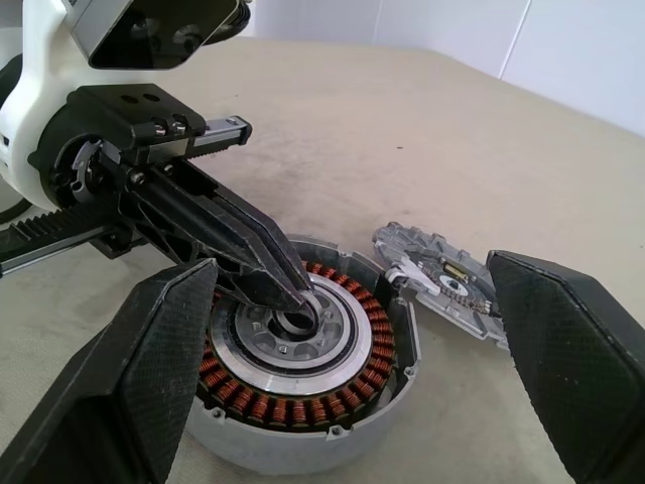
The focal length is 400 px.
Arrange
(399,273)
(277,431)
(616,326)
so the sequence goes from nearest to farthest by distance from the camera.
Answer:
(616,326), (277,431), (399,273)

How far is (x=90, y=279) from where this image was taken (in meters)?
0.196

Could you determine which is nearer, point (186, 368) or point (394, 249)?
point (186, 368)

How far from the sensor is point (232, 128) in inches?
6.83

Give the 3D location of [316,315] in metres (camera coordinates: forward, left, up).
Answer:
(0.145, 0.000, -0.027)

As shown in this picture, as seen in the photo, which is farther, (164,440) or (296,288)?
(296,288)

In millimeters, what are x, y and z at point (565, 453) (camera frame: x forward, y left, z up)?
(69, -43, -37)

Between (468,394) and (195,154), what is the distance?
146 mm

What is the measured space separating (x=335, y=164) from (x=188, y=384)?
0.271m

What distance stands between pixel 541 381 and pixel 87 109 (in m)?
0.146

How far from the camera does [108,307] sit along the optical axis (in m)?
0.184

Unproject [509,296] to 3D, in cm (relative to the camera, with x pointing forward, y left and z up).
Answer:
(8.9, -4.3, -1.3)

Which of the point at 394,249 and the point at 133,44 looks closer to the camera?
the point at 133,44

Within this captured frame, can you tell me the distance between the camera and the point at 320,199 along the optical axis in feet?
0.941

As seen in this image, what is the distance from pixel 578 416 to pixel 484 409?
10.2cm

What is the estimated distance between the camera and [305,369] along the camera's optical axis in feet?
0.441

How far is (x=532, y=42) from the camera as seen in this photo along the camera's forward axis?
0.622 metres

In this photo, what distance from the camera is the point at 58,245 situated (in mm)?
129

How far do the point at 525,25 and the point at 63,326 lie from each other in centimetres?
73.4

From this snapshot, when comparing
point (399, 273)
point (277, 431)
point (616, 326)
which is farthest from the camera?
point (399, 273)

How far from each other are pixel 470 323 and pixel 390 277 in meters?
0.037

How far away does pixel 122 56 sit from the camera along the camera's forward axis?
127 mm

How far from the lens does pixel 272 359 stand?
0.441ft
